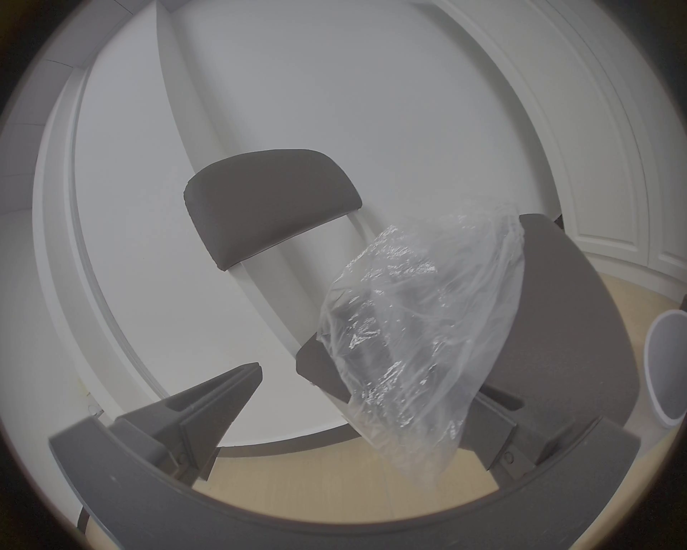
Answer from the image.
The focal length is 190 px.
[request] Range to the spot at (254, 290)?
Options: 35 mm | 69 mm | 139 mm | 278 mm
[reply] 278 mm
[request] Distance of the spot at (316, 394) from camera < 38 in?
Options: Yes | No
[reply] Yes
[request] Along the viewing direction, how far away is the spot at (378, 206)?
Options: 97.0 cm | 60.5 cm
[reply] 60.5 cm
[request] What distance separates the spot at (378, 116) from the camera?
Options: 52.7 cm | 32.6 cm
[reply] 52.7 cm
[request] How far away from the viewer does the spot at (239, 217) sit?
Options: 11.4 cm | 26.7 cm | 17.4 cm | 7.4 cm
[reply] 26.7 cm
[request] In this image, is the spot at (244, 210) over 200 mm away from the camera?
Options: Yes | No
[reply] Yes
